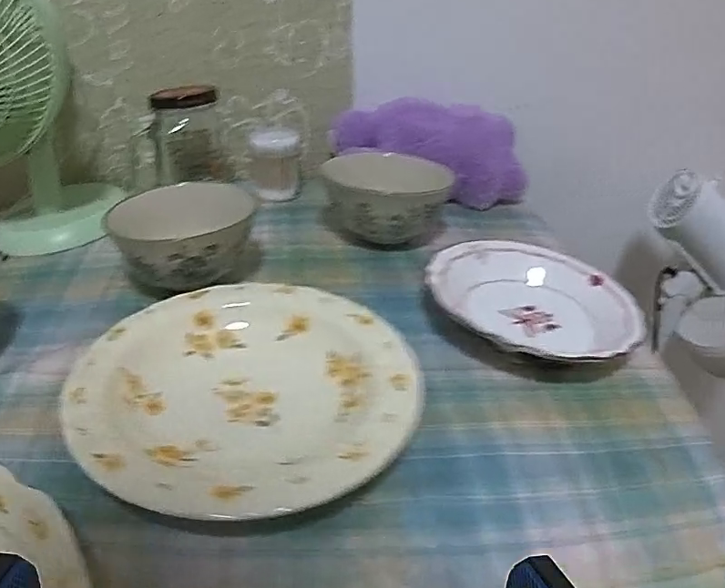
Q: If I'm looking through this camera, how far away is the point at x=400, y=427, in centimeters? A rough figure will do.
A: 28 centimeters
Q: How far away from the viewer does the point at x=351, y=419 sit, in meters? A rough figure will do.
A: 0.31 meters
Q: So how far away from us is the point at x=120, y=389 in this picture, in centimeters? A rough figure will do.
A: 31 centimeters
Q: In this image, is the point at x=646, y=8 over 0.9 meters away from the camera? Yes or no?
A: No
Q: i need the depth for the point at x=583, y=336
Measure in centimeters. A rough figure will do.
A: 43 centimeters
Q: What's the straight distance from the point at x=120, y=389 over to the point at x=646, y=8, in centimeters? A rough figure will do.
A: 79 centimeters
